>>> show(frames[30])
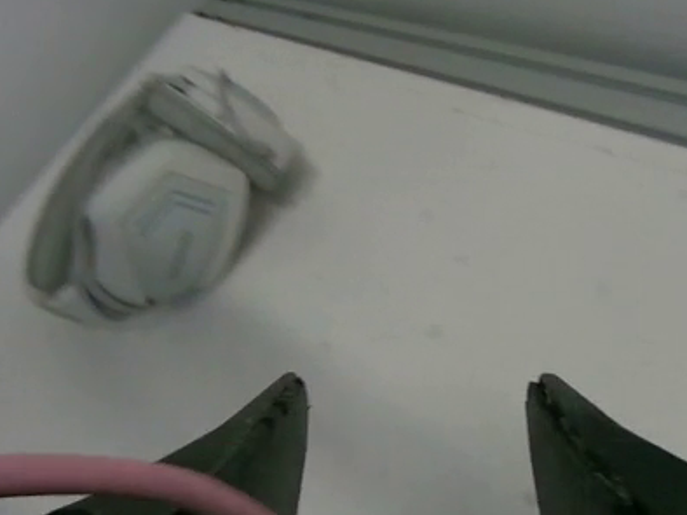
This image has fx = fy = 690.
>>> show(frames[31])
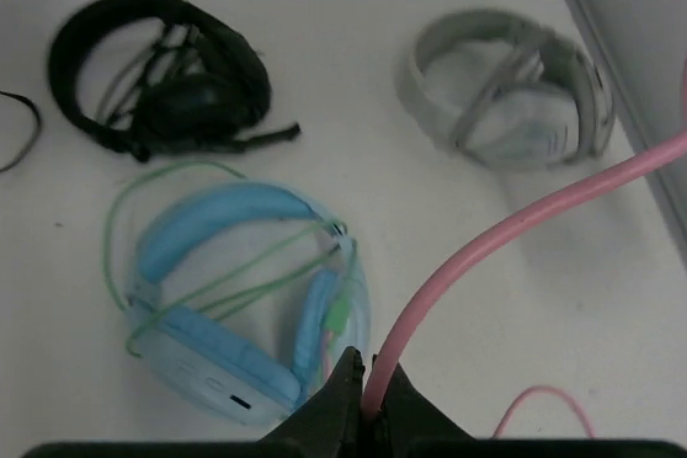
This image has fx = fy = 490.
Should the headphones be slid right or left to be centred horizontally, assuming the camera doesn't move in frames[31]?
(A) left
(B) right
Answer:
A
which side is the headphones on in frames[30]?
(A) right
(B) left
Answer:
B
